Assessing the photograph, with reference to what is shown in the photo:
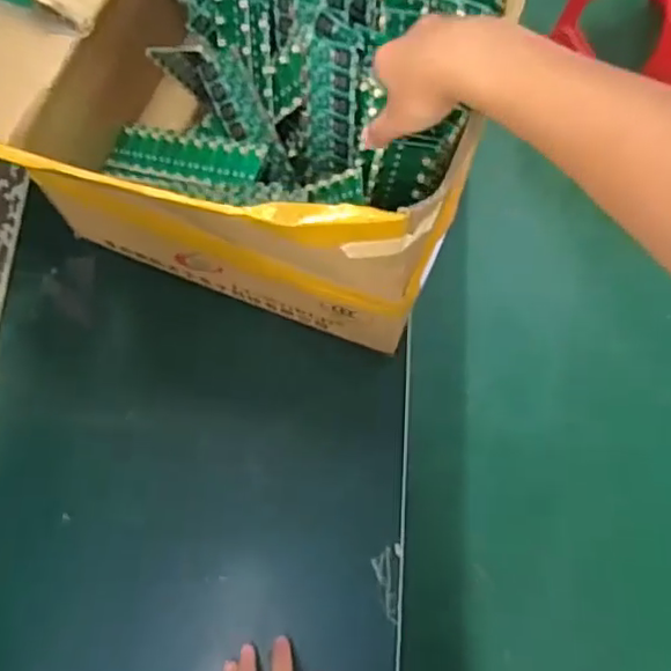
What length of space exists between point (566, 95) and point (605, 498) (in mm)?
1225

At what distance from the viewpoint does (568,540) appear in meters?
1.431

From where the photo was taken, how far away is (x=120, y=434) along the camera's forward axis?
0.647m

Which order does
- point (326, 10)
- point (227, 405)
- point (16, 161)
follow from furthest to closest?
point (227, 405), point (326, 10), point (16, 161)

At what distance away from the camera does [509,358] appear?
144.2 cm

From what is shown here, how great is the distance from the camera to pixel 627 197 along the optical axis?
31.0cm

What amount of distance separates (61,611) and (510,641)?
1.109m

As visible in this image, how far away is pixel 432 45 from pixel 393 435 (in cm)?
36.9

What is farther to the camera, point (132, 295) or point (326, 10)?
point (132, 295)

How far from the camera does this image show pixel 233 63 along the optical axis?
0.622 metres

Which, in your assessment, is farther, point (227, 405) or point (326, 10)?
point (227, 405)

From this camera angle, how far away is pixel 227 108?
25.11 inches

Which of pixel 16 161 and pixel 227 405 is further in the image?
pixel 227 405

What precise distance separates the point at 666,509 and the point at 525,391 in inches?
13.45

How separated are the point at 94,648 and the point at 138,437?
0.597ft

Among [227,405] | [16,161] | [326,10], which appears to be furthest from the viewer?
[227,405]

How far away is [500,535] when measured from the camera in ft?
4.855

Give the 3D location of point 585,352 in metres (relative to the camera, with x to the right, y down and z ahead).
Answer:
(0.501, 0.034, 1.391)

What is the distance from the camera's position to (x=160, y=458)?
0.644 m

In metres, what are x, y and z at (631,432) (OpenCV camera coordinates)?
(0.576, 0.188, 1.354)

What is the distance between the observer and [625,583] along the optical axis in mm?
1363

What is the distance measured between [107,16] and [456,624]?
1151 millimetres

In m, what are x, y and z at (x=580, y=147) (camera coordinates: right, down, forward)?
(0.114, -0.088, 0.325)
